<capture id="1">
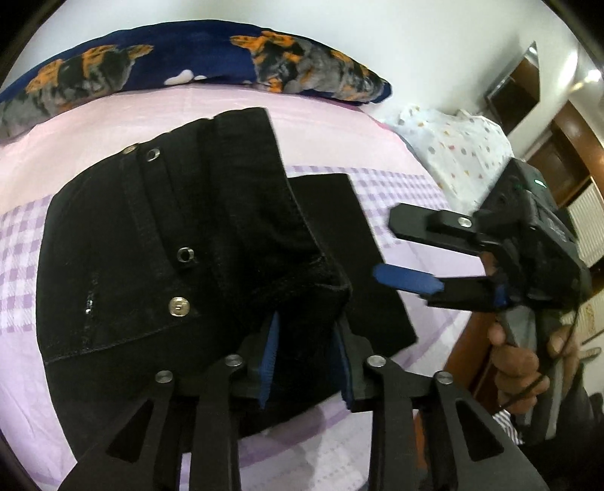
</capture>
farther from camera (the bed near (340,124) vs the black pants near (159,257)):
bed
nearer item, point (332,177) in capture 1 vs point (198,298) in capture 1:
point (198,298) in capture 1
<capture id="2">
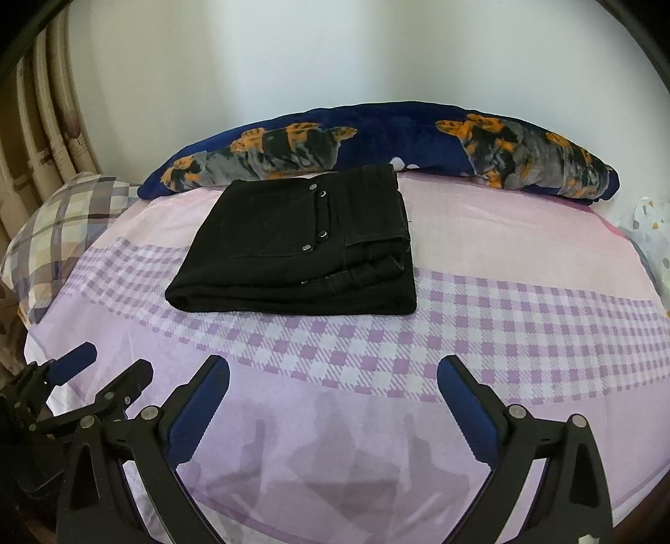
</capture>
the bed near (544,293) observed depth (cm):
22.0
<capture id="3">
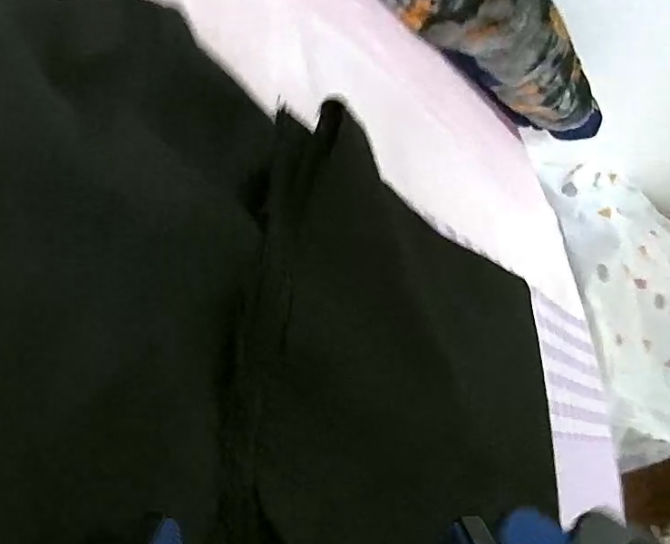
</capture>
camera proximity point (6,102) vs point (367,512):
point (6,102)
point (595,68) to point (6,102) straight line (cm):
81.9
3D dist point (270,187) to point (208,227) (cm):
3.8
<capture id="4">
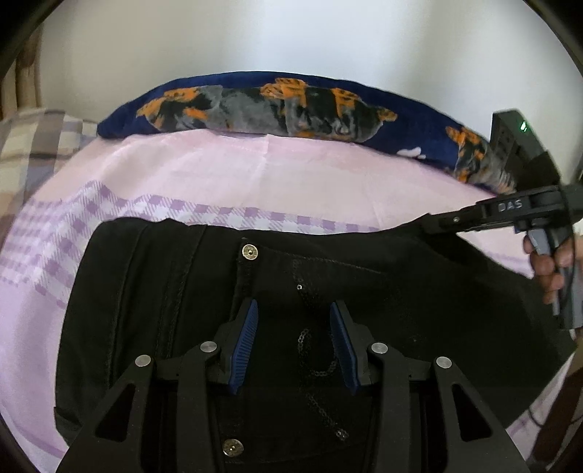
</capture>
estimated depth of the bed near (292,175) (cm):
27.0
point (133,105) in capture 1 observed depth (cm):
22.1
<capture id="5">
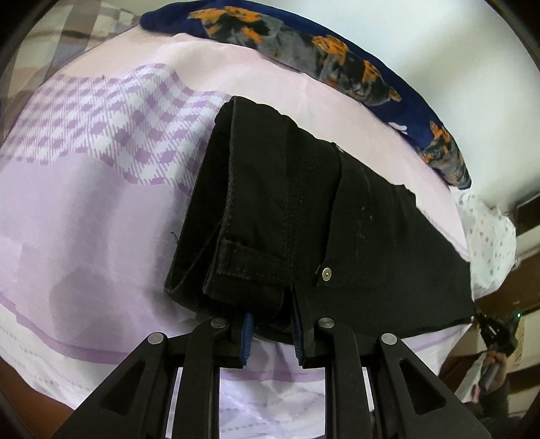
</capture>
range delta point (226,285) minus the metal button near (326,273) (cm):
-6.7
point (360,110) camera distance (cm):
36.1
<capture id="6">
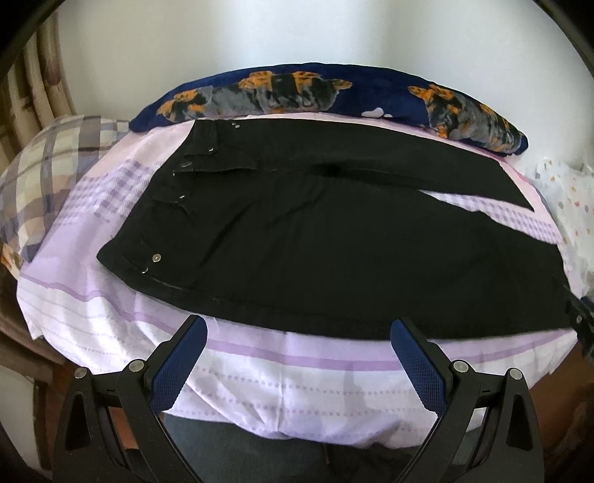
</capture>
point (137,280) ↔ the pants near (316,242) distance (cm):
21.2
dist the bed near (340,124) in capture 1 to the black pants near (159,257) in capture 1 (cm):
43.3
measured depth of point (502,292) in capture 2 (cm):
23.0
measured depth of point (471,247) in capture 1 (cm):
9.5
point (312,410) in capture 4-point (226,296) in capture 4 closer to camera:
point (312,410) in capture 4
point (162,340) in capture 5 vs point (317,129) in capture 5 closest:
point (162,340) in capture 5
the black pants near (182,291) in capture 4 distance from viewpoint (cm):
12.1
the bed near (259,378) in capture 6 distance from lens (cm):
16.1
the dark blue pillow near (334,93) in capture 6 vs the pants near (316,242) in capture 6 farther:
dark blue pillow
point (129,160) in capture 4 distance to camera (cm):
22.0
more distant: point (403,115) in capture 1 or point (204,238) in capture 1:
point (403,115) in capture 1
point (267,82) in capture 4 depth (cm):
28.9
